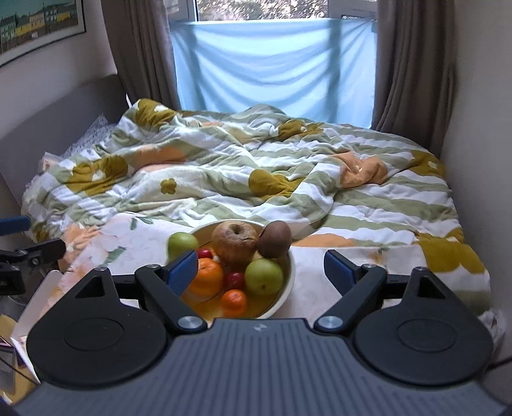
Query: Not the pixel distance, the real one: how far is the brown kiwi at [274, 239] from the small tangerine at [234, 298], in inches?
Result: Approx. 3.8 inches
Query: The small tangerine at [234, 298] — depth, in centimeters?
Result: Approx. 28.8 centimeters
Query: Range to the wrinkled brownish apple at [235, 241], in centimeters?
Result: Approx. 32.9 centimeters
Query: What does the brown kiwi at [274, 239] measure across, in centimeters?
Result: Approx. 4.4 centimeters
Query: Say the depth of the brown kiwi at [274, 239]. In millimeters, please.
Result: Approx. 325 millimeters
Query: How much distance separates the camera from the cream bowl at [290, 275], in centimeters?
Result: Approx. 31.8 centimeters
